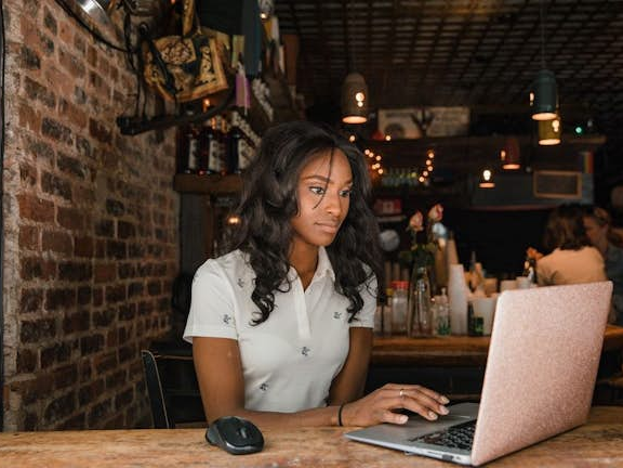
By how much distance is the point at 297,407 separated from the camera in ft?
6.80

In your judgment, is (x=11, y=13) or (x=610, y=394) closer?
(x=11, y=13)

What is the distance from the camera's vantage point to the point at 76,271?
253 cm

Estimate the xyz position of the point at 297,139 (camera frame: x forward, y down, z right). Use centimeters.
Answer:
(214, -27, -4)

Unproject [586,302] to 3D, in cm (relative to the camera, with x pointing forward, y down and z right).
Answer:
(131, 12, 47)

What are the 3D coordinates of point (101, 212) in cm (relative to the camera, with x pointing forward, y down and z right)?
(279, -8, -78)

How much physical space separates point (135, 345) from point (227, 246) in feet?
4.05

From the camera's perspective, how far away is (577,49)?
636cm

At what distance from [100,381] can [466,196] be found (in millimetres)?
7093

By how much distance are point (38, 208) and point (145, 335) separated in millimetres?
1353

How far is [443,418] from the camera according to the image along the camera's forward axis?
1.49 meters

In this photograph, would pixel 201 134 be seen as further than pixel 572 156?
No

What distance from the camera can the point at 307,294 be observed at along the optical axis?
2.16m

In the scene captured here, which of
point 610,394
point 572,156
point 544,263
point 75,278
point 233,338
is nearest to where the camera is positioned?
point 233,338

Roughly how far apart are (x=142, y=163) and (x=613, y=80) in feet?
18.4

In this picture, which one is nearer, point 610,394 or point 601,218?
point 610,394

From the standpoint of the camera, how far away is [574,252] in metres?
5.13

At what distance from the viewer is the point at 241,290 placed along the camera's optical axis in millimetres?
2048

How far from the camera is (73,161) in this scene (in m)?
2.51

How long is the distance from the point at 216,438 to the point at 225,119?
3598 mm

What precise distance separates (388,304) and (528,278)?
2.81 ft

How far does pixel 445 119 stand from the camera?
7.97m

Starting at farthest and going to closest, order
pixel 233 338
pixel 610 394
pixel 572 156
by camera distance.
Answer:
pixel 572 156 → pixel 610 394 → pixel 233 338
